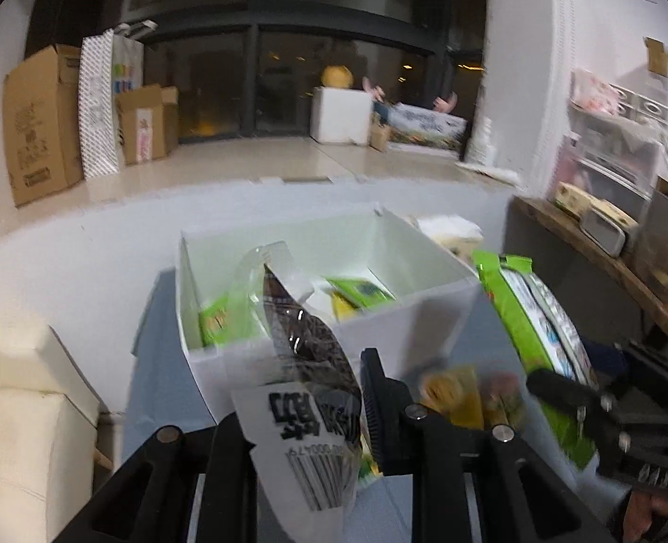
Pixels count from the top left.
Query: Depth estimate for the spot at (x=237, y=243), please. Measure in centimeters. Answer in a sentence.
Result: From the viewpoint of this photo, the spot at (x=237, y=243) is 35.9 cm away.
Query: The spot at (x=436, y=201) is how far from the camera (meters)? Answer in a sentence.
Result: From the lens, the spot at (x=436, y=201) is about 0.606 m away.
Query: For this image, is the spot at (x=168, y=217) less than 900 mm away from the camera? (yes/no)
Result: Yes.
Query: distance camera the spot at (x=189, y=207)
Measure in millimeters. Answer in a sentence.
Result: The spot at (x=189, y=207) has a depth from the camera of 451 mm.
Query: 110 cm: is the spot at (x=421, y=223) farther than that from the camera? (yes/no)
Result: No.
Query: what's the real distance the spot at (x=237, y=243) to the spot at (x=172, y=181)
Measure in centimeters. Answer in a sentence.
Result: From the spot at (x=237, y=243) to the spot at (x=172, y=181) it is 25.6 cm.
